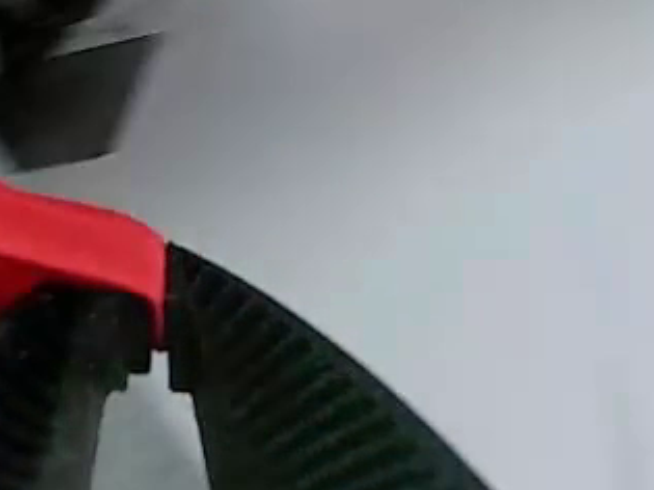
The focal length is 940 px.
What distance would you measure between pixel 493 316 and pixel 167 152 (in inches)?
14.51

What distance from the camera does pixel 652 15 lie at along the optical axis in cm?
71.2

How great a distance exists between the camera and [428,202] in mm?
702

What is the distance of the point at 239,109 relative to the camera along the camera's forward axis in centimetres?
85.5

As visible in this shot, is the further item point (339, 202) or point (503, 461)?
point (339, 202)

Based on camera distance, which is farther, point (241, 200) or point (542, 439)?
point (241, 200)

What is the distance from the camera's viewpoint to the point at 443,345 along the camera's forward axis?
626 mm

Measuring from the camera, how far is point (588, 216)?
0.637 metres

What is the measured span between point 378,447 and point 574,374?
501 millimetres

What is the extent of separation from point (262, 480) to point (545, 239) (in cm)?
56.7

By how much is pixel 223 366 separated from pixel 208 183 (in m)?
0.718

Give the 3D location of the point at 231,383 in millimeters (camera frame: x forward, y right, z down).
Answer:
(106, -11, 15)

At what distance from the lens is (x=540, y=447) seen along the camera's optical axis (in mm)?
559

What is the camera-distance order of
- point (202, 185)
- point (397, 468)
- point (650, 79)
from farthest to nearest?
1. point (202, 185)
2. point (650, 79)
3. point (397, 468)

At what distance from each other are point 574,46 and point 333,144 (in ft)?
0.656

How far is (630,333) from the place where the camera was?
0.578 meters

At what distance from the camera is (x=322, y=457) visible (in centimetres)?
9.7

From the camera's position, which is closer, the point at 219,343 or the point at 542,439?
the point at 219,343

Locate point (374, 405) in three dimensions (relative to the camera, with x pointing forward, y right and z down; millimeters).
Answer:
(104, 5, 17)

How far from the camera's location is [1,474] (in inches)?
3.59

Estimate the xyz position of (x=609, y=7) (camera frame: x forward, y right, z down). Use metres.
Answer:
(0.734, 0.214, -0.182)

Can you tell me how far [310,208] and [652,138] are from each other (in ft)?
0.829

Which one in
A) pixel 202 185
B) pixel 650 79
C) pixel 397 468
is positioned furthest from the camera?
pixel 202 185
